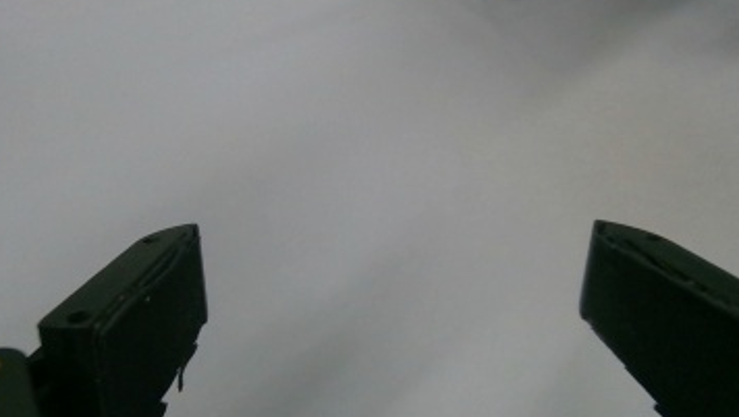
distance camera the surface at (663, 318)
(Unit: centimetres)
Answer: 7.5 cm
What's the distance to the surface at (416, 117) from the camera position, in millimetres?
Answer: 233 mm
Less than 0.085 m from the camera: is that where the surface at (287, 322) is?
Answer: no
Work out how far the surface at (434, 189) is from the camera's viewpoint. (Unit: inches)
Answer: 8.1 in
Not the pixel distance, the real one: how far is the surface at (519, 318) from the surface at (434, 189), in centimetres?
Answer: 6.6 cm
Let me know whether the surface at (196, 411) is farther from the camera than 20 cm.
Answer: no
